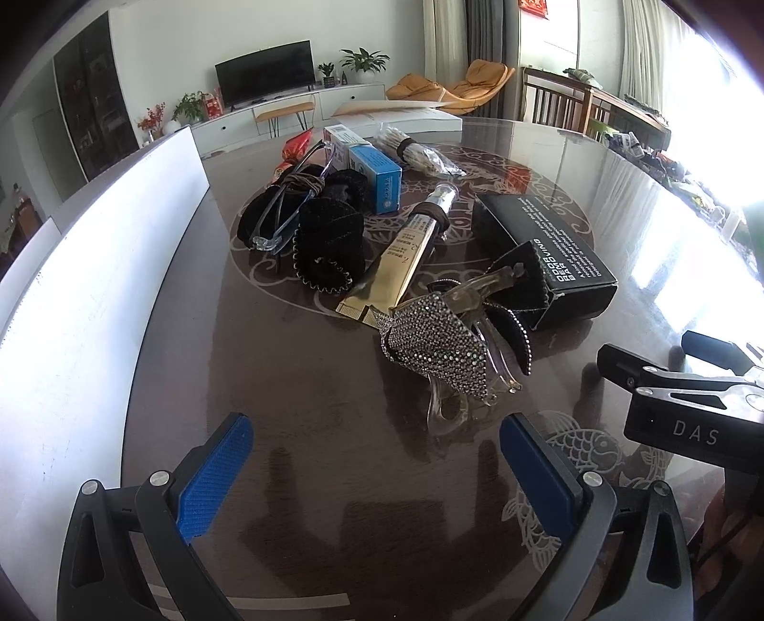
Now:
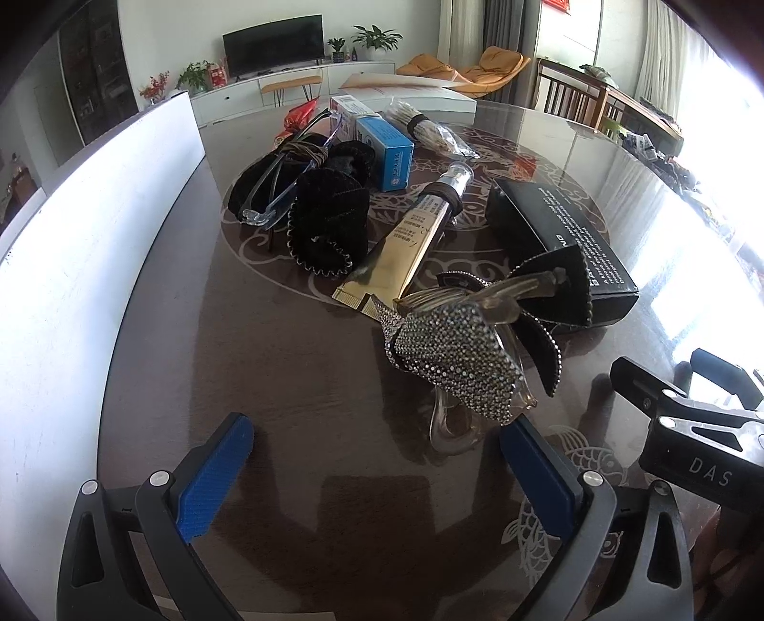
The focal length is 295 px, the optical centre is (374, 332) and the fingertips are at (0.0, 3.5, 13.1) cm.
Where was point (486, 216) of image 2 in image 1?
[472, 229]
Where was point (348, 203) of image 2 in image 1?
[345, 227]
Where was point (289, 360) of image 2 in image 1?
[300, 367]
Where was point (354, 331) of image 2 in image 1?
[358, 340]
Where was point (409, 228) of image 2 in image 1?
[401, 245]
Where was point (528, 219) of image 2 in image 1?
[507, 227]
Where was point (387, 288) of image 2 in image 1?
[385, 300]
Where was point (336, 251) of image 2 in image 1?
[337, 270]
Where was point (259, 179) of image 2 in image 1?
[264, 209]
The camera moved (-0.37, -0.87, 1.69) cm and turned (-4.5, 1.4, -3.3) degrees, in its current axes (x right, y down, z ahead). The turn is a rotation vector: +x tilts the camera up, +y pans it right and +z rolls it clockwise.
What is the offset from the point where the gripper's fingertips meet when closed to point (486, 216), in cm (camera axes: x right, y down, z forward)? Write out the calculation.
Same point in image 1: (472, 229)
Lens distortion: too large to triangulate
Depth ≈ 18.3 cm
Right of the camera ≈ 7.8 cm
Down from the camera ≈ -8.0 cm
Offset = (right, down, depth) - fingertips = (7.8, -8.0, 18.3) - (0.0, 3.5, 13.1) = (7.8, -11.5, 5.2) cm
Is that point where the fingertips would close? no
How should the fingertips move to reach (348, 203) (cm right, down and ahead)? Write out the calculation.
Same point in image 1: (345, 227)
Lens distortion: small
Corrected for the turn = (345, 227) rotated by (4.5, -1.4, 3.3) degrees = (344, 198)
Shift in y = 198 - 203 = -5 px, too small to triangulate
Depth ≈ 13.2 cm
Right of the camera ≈ -1.2 cm
Down from the camera ≈ -6.2 cm
Offset = (right, down, depth) - fingertips = (-1.2, -6.2, 13.2) - (0.0, 3.5, 13.1) = (-1.2, -9.7, 0.1) cm
Is that point where the fingertips would close? no
